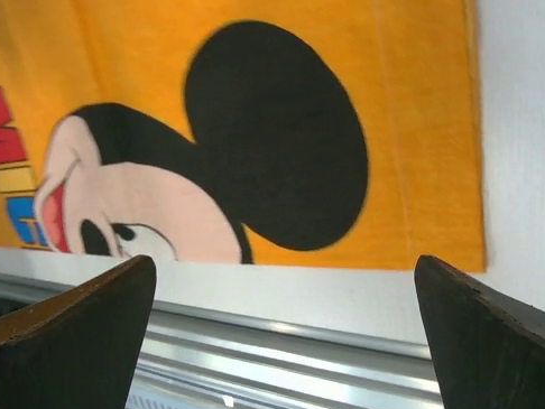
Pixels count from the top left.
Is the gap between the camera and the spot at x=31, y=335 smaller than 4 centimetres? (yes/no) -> No.
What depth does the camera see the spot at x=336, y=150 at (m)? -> Approximately 0.282 metres.
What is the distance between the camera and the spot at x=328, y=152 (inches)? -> Approximately 11.2 inches.
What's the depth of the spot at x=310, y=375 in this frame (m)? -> Approximately 0.367 metres.
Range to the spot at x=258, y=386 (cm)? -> Approximately 40.4 centimetres.
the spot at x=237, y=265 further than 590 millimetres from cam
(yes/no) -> No.
